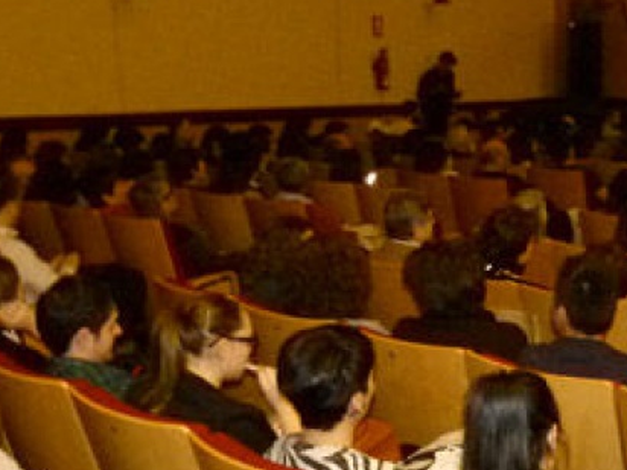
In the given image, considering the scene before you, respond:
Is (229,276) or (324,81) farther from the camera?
(324,81)

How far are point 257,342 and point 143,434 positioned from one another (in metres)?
1.36

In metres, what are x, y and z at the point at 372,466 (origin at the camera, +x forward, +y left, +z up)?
(2.52, -0.12, -0.49)

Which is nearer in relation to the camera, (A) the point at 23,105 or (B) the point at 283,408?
(B) the point at 283,408

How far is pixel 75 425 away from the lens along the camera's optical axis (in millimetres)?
2972

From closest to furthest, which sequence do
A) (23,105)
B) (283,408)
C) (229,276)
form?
1. (283,408)
2. (229,276)
3. (23,105)

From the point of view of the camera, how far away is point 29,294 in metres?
5.34

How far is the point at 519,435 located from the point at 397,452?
3.34 feet

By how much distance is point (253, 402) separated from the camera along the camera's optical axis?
3911 millimetres

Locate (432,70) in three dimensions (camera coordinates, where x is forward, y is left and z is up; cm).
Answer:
(1478, -147, 203)

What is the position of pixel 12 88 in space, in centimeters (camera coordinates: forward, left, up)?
(1249, 285, 140)

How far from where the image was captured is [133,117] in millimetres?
13215

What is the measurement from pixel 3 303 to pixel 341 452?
1505 millimetres

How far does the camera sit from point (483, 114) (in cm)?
1559

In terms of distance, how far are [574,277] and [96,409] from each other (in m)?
1.47

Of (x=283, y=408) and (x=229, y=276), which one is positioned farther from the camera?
(x=229, y=276)

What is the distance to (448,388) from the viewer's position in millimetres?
3380

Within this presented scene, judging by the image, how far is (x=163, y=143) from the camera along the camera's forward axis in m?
9.75

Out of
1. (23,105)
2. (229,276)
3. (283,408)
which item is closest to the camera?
(283,408)

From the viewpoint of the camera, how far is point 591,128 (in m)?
13.5

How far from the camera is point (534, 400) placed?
2.16 meters

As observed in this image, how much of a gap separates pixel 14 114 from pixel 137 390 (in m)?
9.70

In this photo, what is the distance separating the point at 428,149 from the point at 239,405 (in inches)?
238
